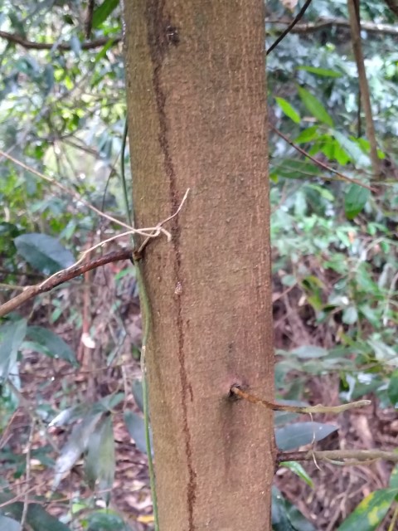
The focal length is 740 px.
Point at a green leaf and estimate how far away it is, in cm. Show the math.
Pixel: (101, 457)
Opposite edges: (103, 417), (107, 504)
Size in the image = sqrt((107 - 103)^2 + (504 - 417)^2) = 87 px
True size ≈ 12.6 cm
Distance from the camera = focal length * true size / size in the image = 740 * 12.6 / 87 = 107.2 cm
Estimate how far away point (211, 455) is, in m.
0.742
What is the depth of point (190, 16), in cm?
67.4
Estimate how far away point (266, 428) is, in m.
0.763
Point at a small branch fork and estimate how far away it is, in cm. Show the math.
Pixel: (297, 408)
Opposite edges: (230, 392), (368, 405)
Size in the image = sqrt((368 - 230)^2 + (405 - 392)^2) = 139 px
True size ≈ 13.4 cm
Distance from the camera = focal length * true size / size in the image = 740 * 13.4 / 139 = 71.3 cm
